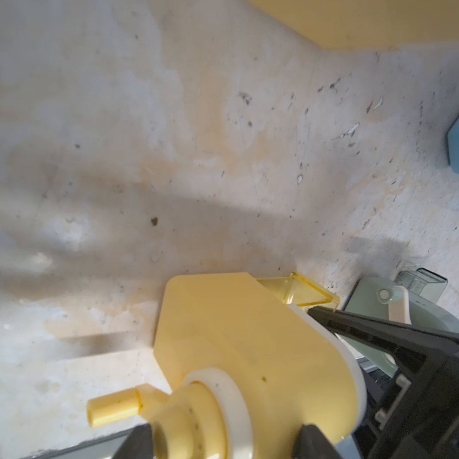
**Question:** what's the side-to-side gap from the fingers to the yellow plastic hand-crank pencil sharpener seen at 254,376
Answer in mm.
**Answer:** 14 millimeters right

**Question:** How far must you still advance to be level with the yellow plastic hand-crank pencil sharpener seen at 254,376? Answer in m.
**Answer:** approximately 0.007 meters

